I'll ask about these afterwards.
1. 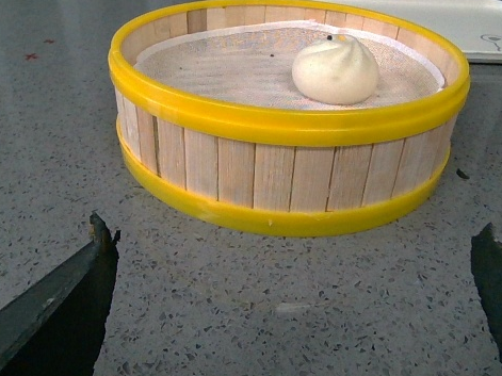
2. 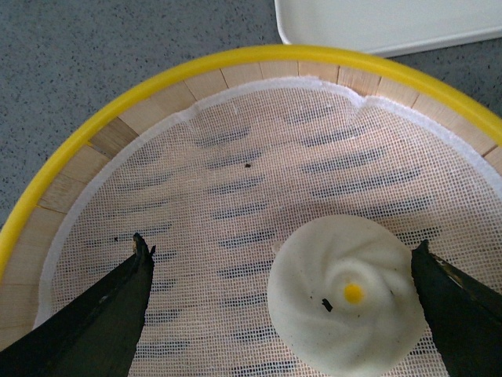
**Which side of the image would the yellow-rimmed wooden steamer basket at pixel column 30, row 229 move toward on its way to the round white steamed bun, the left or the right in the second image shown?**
right

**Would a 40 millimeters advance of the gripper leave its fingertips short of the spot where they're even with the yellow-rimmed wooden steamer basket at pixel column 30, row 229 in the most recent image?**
no

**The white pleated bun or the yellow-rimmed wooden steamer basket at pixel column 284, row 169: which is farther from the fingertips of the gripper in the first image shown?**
the white pleated bun

